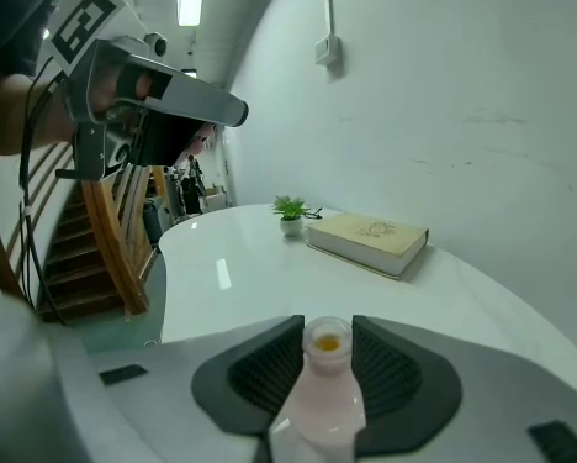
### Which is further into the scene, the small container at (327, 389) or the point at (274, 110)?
The point at (274, 110) is the farther one.

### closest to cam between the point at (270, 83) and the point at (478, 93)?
Pretty sure it's the point at (478, 93).

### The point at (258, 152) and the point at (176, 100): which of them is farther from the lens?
The point at (258, 152) is farther.

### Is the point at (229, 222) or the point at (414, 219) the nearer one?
The point at (414, 219) is closer to the camera.

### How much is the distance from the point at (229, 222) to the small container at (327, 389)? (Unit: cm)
It's about 59.7 centimeters.

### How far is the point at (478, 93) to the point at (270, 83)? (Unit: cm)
They're about 118.5 centimeters apart.

